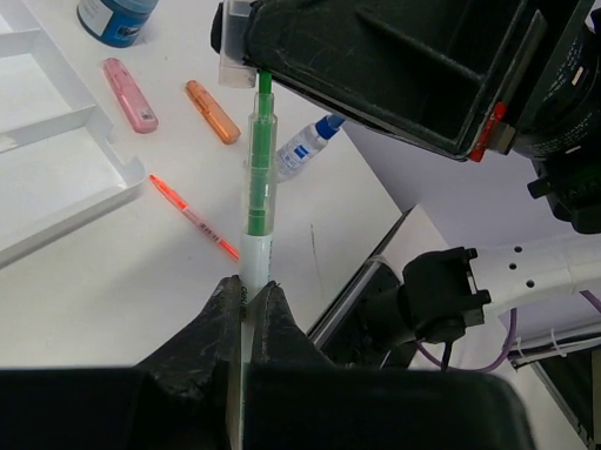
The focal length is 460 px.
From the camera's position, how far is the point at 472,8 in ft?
0.497

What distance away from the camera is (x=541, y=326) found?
2.532 feet

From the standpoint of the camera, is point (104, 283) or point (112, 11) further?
point (112, 11)

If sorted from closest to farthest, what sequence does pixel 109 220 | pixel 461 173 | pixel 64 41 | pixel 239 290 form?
pixel 239 290 < pixel 109 220 < pixel 64 41 < pixel 461 173

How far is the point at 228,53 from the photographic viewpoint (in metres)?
0.117

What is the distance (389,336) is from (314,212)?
181 millimetres

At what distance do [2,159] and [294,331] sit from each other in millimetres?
348

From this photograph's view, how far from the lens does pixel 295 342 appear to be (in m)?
0.093

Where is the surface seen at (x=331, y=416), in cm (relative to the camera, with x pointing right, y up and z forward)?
(0.2, -1.3, 3.2)

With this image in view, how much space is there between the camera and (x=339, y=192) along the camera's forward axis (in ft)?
2.159

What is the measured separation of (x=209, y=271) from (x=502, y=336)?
1.896ft

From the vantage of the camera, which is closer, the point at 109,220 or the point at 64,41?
the point at 109,220

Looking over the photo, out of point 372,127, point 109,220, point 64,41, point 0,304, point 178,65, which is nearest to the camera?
point 372,127

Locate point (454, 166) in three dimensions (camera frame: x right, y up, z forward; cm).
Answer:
(23.7, 9.0, 73.3)

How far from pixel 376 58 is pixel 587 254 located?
0.381m

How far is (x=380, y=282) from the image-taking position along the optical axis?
0.605 m

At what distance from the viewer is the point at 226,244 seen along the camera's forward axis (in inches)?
18.34

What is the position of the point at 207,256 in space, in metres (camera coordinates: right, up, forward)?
(-0.091, -0.031, 0.446)

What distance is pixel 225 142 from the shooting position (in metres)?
0.535

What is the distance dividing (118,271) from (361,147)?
1.675 ft

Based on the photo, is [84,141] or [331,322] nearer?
[84,141]

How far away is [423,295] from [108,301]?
11.83 inches

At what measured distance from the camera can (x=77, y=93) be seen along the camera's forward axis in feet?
1.310
